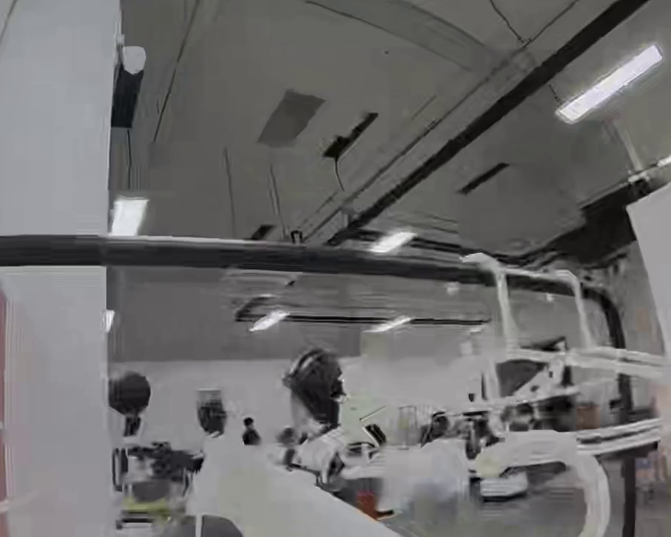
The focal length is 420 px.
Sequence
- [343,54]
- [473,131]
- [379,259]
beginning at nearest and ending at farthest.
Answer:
[379,259]
[343,54]
[473,131]

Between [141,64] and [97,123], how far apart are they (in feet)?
2.185

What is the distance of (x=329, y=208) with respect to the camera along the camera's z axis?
19.645ft

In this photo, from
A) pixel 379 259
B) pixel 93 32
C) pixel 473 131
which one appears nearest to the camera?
pixel 379 259

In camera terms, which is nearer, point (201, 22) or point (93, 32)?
point (93, 32)

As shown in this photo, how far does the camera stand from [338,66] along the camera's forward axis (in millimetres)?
4065

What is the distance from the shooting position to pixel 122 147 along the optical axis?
4.364 metres

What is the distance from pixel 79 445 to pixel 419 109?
15.602 feet

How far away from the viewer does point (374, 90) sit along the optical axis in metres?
4.417

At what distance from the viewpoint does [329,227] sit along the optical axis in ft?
19.830

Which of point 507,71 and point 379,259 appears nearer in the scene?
point 379,259

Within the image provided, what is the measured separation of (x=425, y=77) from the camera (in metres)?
4.315

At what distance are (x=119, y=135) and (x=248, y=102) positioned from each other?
1.501 meters

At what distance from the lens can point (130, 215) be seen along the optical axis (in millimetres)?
3762

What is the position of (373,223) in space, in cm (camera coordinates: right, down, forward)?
(52.0, -59.0, 569.4)

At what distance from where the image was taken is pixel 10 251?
0.686 ft

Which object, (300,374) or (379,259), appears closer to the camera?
(379,259)

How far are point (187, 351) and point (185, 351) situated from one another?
34 mm

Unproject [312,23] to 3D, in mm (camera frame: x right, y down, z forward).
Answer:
(-61, -2237, 3559)

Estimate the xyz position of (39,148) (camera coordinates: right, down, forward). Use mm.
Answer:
(-937, -444, 1136)

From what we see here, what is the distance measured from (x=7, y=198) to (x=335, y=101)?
12.920 ft

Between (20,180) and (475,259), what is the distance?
4.285 ft

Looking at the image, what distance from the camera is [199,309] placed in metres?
6.198
